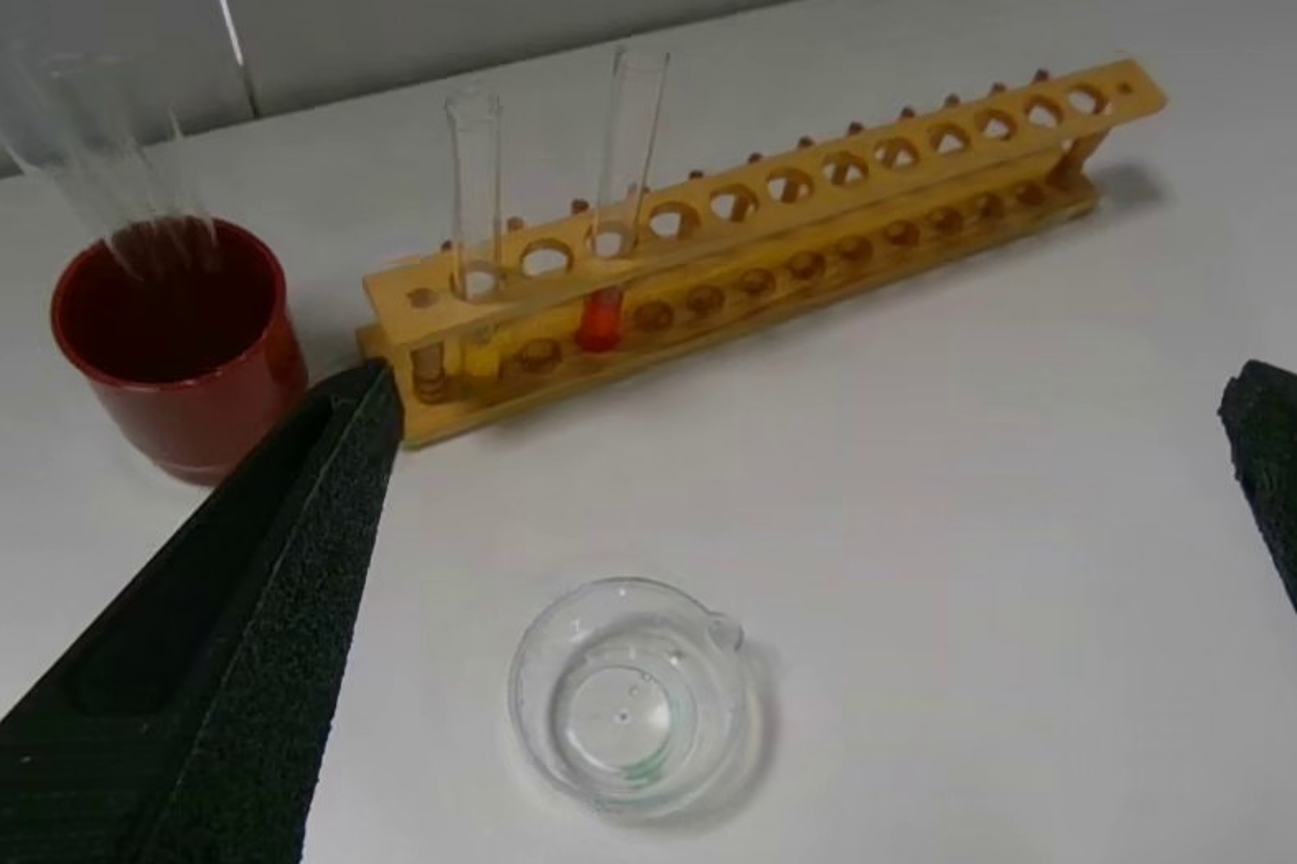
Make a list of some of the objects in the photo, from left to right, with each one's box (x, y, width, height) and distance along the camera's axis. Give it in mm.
1. red cup: [51, 219, 256, 266]; 447 mm
2. wooden test tube rack: [359, 59, 806, 388]; 553 mm

